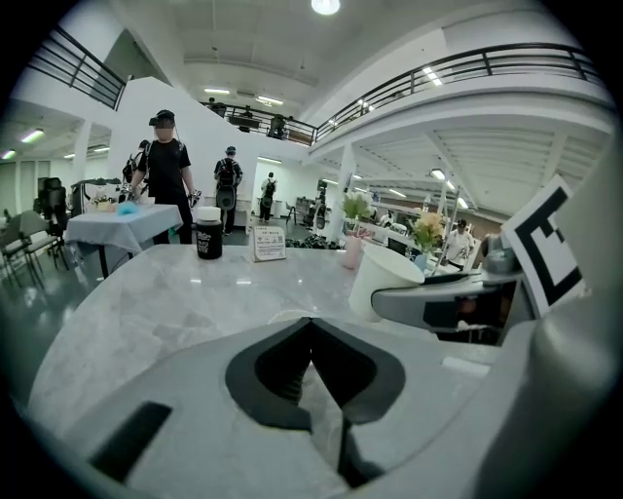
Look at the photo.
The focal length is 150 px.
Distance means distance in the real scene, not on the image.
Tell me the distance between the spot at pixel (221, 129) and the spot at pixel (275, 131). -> Looks like 7.5 feet.
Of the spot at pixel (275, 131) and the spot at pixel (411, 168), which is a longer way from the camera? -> The spot at pixel (275, 131), I'd say.
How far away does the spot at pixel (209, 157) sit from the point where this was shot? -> Close to 7.8 feet.
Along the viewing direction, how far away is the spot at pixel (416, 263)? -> Approximately 1.8 feet.
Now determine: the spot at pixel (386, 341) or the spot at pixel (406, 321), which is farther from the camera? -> The spot at pixel (406, 321) sits farther back.
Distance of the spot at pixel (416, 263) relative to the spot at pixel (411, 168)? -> Roughly 14.2 feet in a straight line.
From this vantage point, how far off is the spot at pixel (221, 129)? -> Around 7.6 feet.
